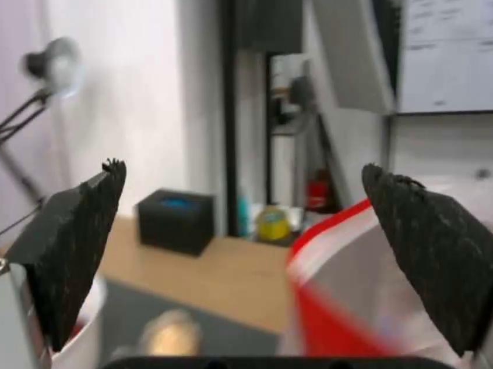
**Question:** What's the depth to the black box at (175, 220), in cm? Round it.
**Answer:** 75 centimeters

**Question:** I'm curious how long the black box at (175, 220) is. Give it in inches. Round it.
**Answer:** 8 inches

